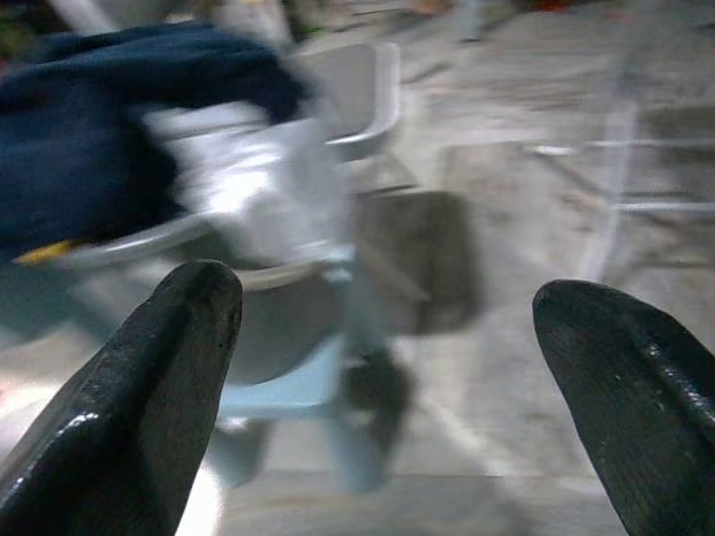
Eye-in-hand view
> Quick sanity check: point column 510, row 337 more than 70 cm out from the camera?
yes
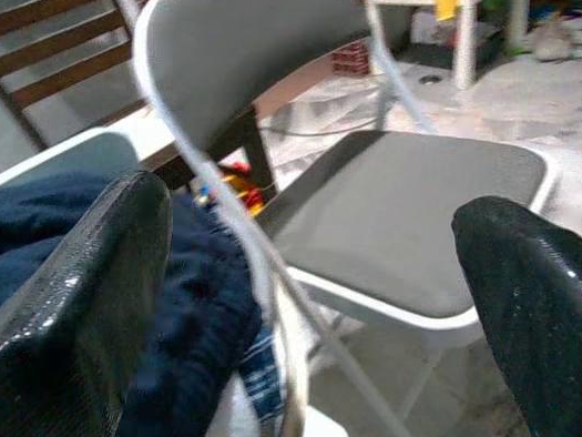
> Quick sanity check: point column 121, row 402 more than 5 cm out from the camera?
yes
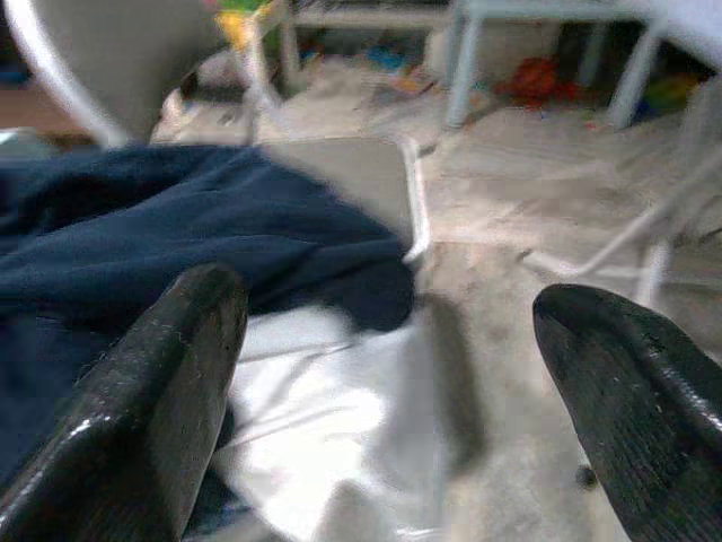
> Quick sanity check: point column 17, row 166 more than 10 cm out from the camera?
yes
